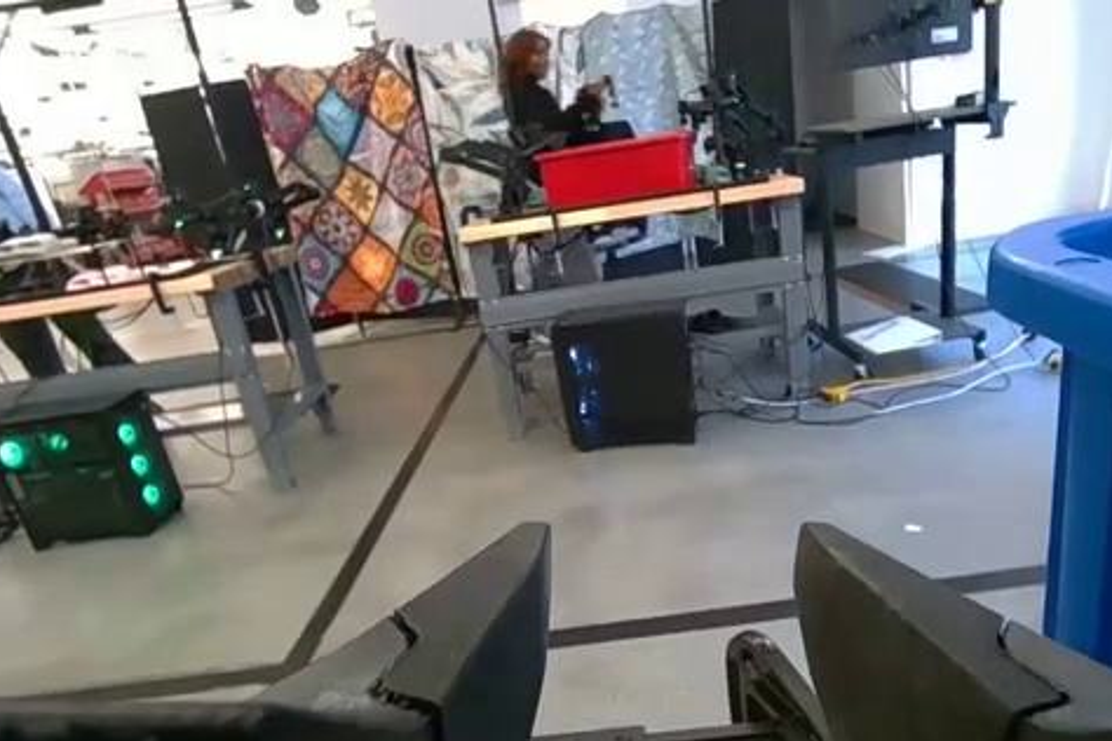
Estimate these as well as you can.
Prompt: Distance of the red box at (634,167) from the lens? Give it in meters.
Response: 2.652 meters

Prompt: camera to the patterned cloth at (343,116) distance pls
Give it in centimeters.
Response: 466.5 centimeters

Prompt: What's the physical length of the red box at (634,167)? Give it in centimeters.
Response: 52.7 centimeters

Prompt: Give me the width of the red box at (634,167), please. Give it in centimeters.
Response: 20.6 centimeters

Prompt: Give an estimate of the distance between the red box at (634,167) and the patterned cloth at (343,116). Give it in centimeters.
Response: 284.2 centimeters

